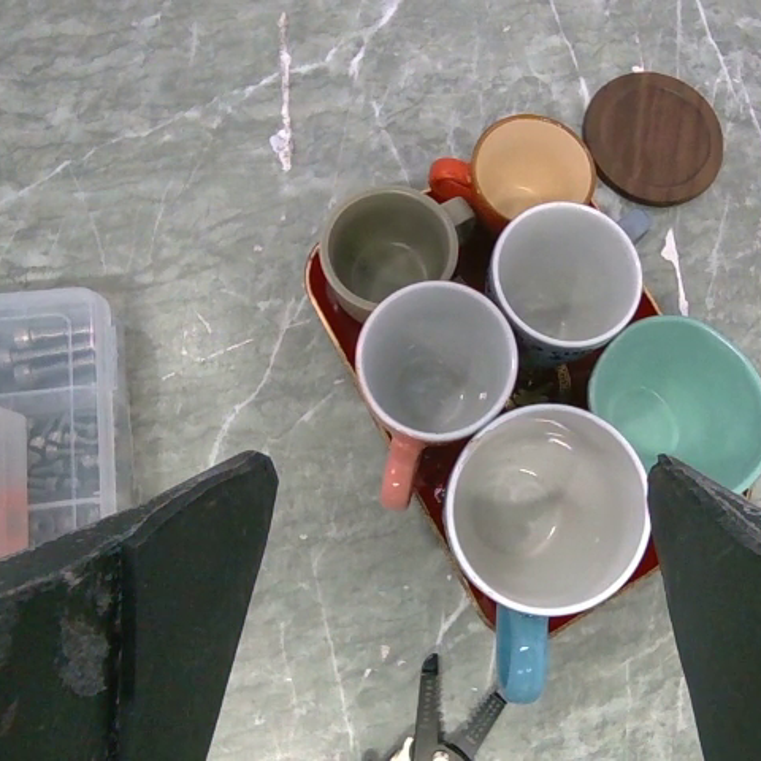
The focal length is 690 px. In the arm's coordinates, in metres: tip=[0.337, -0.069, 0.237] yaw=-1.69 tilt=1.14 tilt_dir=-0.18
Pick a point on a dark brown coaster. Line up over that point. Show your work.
Dark brown coaster: at (652, 126)
Spot straight below the gripper: (416, 521)
Offset right in the picture ~ 0.136 m
Offset up in the picture ~ 0.243 m
Picture right, in the arm's axes = (cos(yaw), sin(yaw)) = (cos(-1.69), sin(-1.69)) = (-0.119, -0.993)
Picture up, in the arm's axes = (-sin(yaw), cos(yaw)) = (0.993, -0.119)
Move = offset right * picture right + offset up * picture up = 0.136 * (-0.119, -0.993) + 0.243 * (0.993, -0.119) = (0.225, -0.164) m
Goal = tip + move = (0.337, -0.069) + (0.225, -0.164) = (0.562, -0.233) m
Distance to move = sqrt(0.225**2 + (-0.164)**2) = 0.278 m
Lined up before the move (within 0.02 m)? 0.278 >= 0.02, so no
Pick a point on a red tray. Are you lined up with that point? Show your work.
Red tray: at (554, 387)
Spot straight below the gripper: (416, 521)
Offset right in the picture ~ 0.073 m
Offset up in the picture ~ 0.074 m
Picture right, in the arm's axes = (cos(yaw), sin(yaw)) = (cos(-1.69), sin(-1.69)) = (-0.119, -0.993)
Picture up, in the arm's axes = (-sin(yaw), cos(yaw)) = (0.993, -0.119)
Move = offset right * picture right + offset up * picture up = 0.073 * (-0.119, -0.993) + 0.074 * (0.993, -0.119) = (0.065, -0.081) m
Goal = tip + move = (0.337, -0.069) + (0.065, -0.081) = (0.402, -0.150) m
Distance to move = sqrt(0.065**2 + (-0.081)**2) = 0.104 m
Lined up (within 0.02 m)? 0.104 >= 0.02, so no
